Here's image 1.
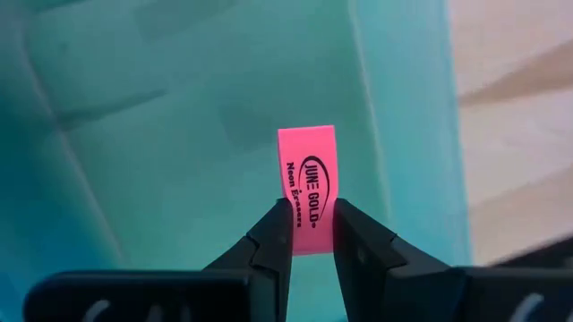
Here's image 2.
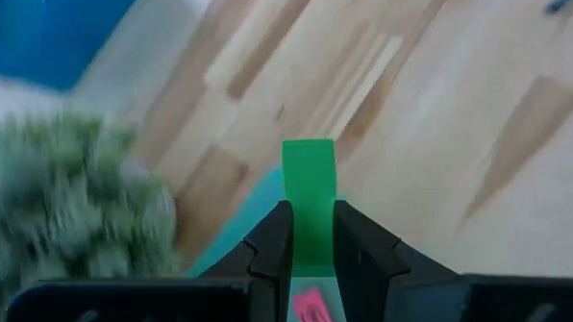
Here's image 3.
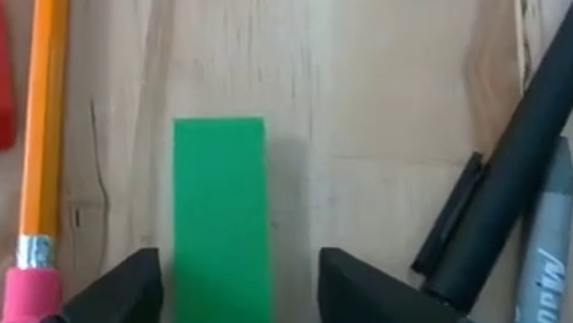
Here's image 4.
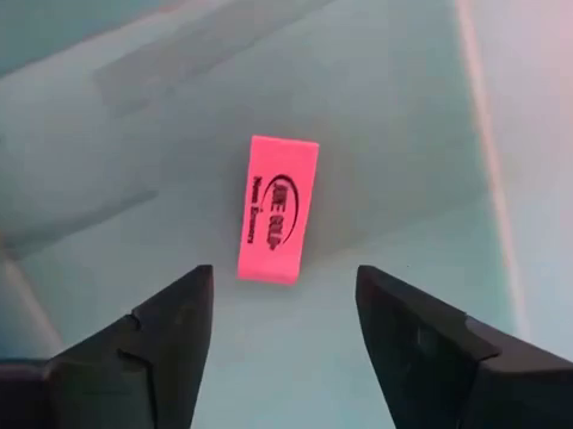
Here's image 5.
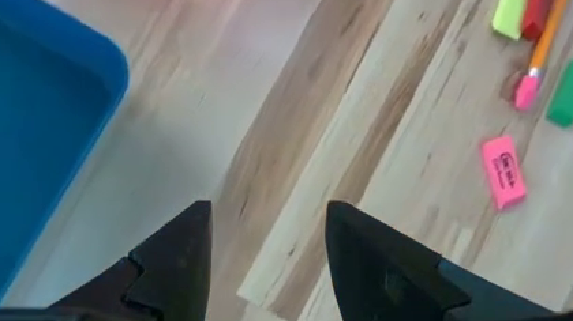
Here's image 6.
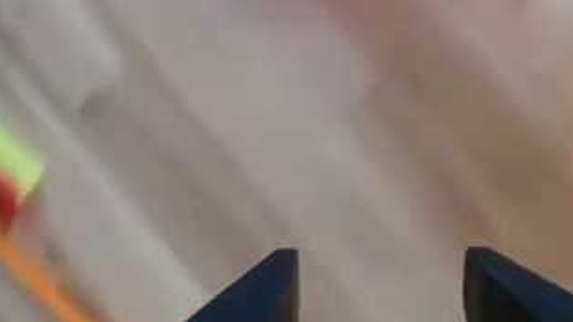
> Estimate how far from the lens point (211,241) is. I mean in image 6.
about 283 millimetres
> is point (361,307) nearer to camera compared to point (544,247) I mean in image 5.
yes
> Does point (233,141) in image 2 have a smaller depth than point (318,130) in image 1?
no
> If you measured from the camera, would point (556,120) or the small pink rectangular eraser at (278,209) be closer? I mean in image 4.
the small pink rectangular eraser at (278,209)
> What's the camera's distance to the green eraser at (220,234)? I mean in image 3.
about 96 millimetres
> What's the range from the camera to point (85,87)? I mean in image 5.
about 244 millimetres
